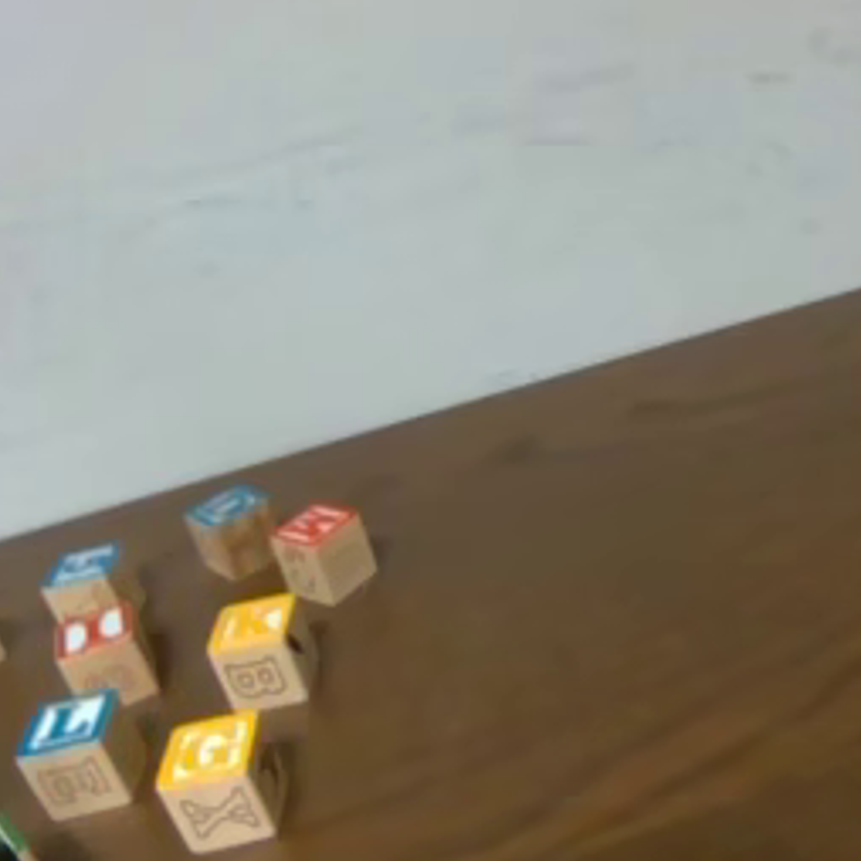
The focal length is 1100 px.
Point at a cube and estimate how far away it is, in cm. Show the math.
Position in the image: (79, 754)
Opposite edges: (68, 700), (96, 812)
Apparent size = √((96 − 68)² + (812 − 700)²) = 115 px
Physical size ≈ 4.0 cm
Depth = focal length × physical size / apparent size = 1100 × 4.0 / 115 = 38.3 cm
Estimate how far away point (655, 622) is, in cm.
41.5
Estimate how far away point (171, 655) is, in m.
0.461
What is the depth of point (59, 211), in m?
0.533
